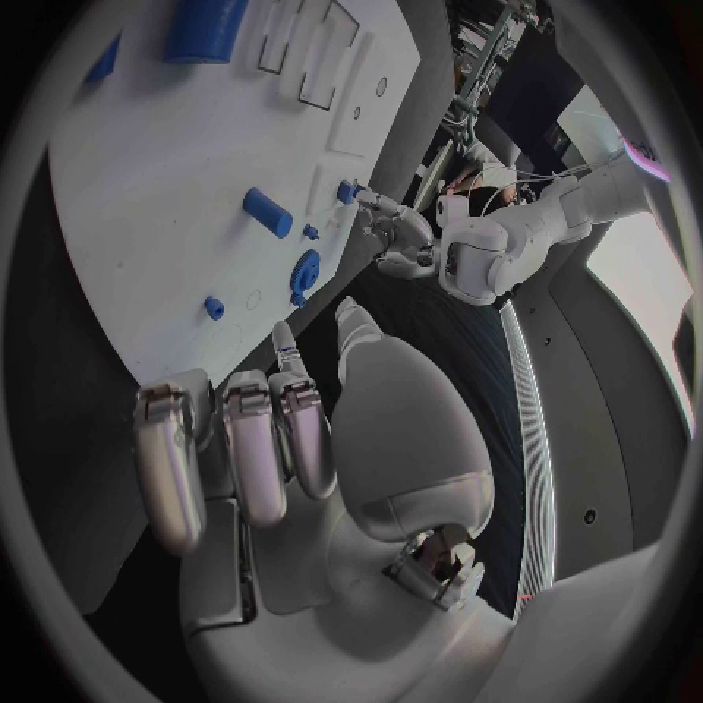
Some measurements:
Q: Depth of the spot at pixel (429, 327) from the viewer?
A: approximately 1346 millimeters
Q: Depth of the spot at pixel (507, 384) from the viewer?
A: approximately 1588 millimeters
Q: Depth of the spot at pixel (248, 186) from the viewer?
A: approximately 114 millimeters
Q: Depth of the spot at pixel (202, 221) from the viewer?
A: approximately 96 millimeters
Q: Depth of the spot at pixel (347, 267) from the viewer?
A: approximately 521 millimeters
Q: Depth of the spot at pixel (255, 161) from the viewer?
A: approximately 106 millimeters
